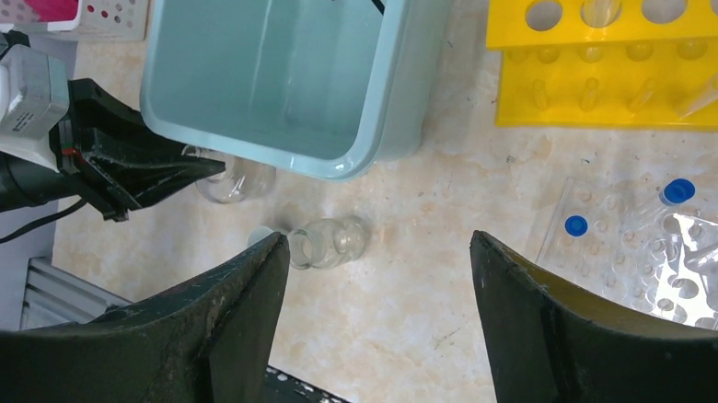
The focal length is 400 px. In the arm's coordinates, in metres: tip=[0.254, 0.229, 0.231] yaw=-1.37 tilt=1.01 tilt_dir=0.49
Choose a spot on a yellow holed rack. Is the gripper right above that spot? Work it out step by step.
Yellow holed rack: at (627, 75)
Where the gripper would land: (486, 227)
Error right in the image ≈ 0.109 m
Error up in the image ≈ 0.115 m
Image right, in the arm's axes = (cos(yaw), sin(yaw)) = (cos(-1.37), sin(-1.37)) = (0.199, -0.980)
Image up, in the arm's axes = (-sin(yaw), cos(yaw)) = (0.980, 0.199)
Move = error right * image right + error up * image up = 0.109 * (0.199, -0.980) + 0.115 * (0.980, 0.199) = (0.134, -0.084) m
Target = tip + move = (0.254, 0.229) + (0.134, -0.084) = (0.388, 0.145) m
Length of the move = sqrt(0.134^2 + (-0.084)^2) = 0.158 m
Lined up (within 0.02 m)? 0.158 >= 0.02, so no
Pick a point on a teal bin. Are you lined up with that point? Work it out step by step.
Teal bin: at (288, 75)
Where the gripper would land: (486, 227)
Error right in the image ≈ -0.208 m
Error up in the image ≈ 0.161 m
Image right, in the arm's axes = (cos(yaw), sin(yaw)) = (cos(-1.37), sin(-1.37)) = (0.199, -0.980)
Image up, in the arm's axes = (-sin(yaw), cos(yaw)) = (0.980, 0.199)
Move = error right * image right + error up * image up = -0.208 * (0.199, -0.980) + 0.161 * (0.980, 0.199) = (0.116, 0.236) m
Target = tip + move = (0.254, 0.229) + (0.116, 0.236) = (0.370, 0.465) m
Length of the move = sqrt(0.116^2 + 0.236^2) = 0.263 m
Lined up (within 0.02 m)? 0.263 >= 0.02, so no
